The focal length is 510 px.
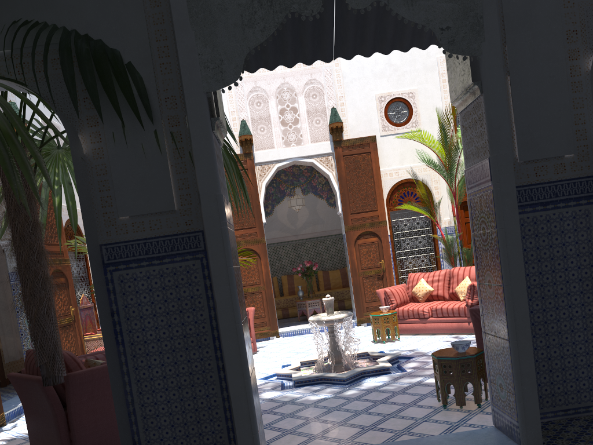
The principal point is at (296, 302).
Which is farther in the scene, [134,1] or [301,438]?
[301,438]

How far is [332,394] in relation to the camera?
373cm

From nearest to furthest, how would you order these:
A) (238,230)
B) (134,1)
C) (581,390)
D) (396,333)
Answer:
(134,1), (581,390), (396,333), (238,230)

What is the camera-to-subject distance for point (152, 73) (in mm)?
2231

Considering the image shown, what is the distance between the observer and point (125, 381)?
2334 mm

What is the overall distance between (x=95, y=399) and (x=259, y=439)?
1.41 m

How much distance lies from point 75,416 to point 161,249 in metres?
1.30

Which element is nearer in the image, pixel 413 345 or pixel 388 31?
pixel 388 31

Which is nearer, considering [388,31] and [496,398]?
[496,398]

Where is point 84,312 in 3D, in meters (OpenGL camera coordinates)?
(-2.49, -0.12, -5.96)

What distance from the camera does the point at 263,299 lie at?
6883 mm

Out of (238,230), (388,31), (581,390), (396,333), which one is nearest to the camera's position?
(581,390)

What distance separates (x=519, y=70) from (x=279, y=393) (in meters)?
2.69

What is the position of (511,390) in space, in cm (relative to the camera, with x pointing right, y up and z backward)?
(90, -37, -214)

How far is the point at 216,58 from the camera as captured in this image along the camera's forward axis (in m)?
1.96

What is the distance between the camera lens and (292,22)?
2715 mm

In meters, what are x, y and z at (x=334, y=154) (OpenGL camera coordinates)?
(0.51, 1.99, -6.83)

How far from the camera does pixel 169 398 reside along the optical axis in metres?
2.35

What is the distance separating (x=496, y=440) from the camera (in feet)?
7.31

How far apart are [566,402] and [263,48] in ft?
7.96

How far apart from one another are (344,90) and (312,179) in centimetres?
124

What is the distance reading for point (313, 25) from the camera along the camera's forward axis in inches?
108

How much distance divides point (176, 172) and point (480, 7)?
4.60ft
